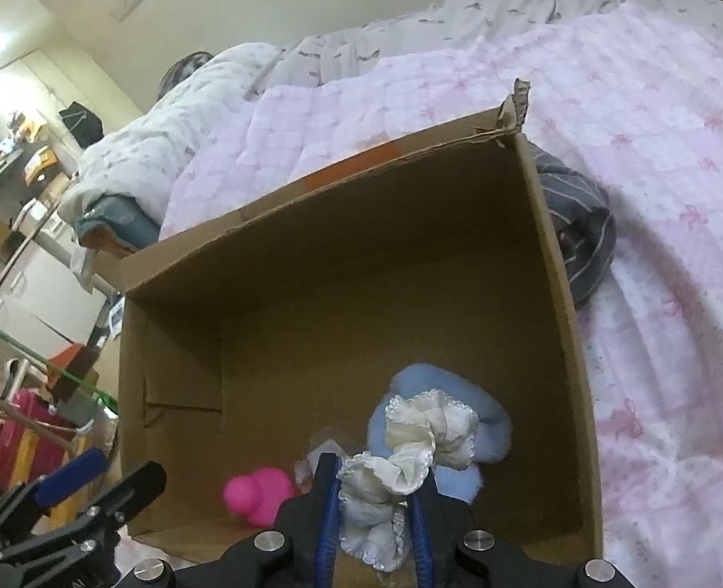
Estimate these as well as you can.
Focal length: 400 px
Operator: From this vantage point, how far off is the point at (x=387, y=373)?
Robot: 24.6cm
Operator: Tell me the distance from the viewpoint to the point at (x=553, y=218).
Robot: 22.7cm
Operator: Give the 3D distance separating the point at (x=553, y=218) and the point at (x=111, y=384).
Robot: 203.8cm
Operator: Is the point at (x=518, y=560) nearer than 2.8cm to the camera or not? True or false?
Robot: false
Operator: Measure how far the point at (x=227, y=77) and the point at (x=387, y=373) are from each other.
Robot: 103.3cm
